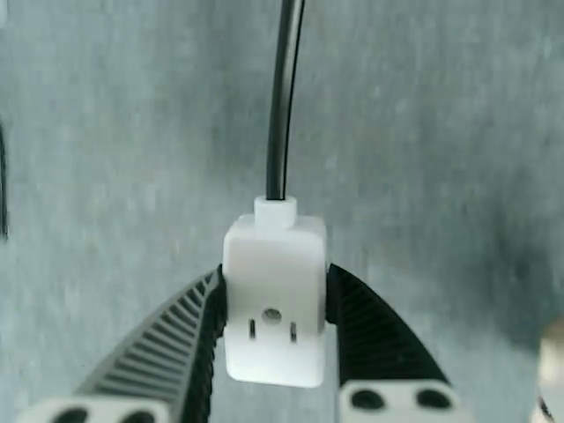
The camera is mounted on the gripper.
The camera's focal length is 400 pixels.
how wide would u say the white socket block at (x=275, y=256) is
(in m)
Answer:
Probably around 0.028 metres.
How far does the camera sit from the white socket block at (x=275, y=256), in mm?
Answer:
The camera is 113 millimetres from the white socket block at (x=275, y=256).
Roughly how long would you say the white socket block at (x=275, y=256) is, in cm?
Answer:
I'd guess 5.6 centimetres.
